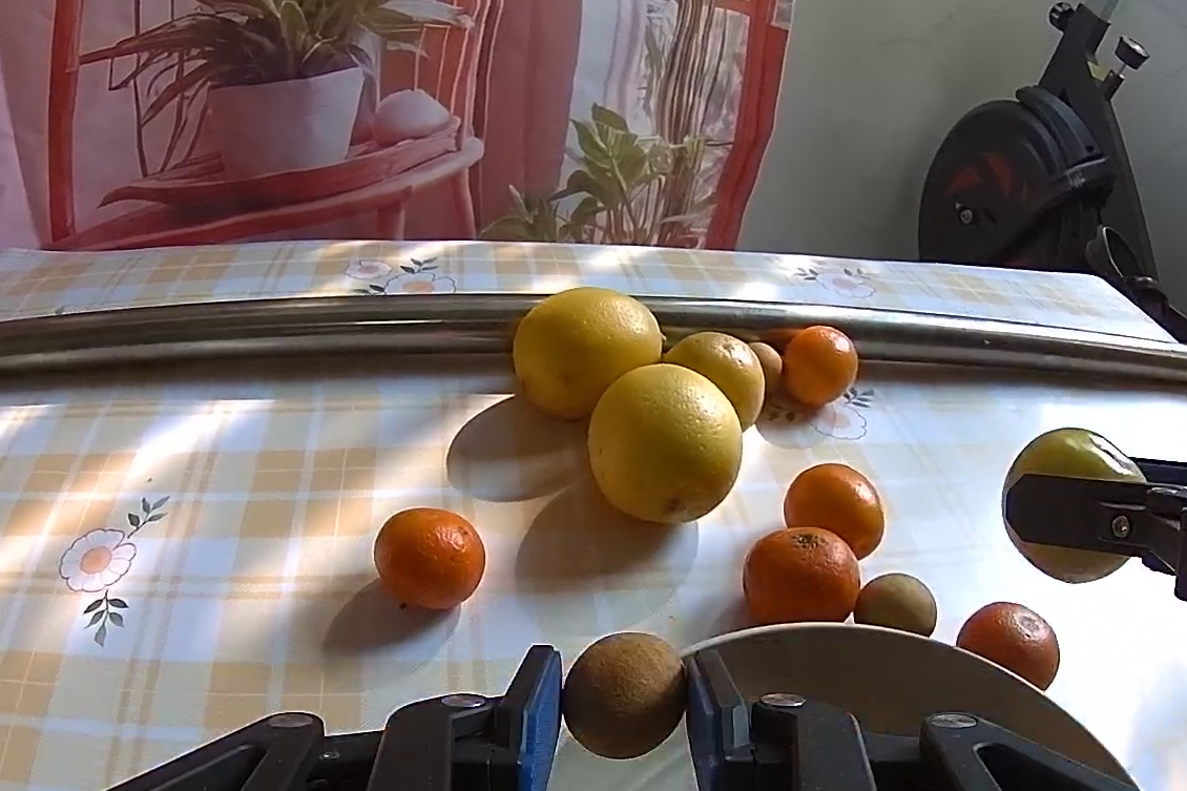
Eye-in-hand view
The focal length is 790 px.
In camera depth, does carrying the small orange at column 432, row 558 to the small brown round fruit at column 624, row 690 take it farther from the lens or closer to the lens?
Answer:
Closer.
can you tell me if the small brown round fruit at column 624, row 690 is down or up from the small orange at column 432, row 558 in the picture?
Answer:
Down.
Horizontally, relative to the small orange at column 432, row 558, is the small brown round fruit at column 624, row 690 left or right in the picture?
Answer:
Right.
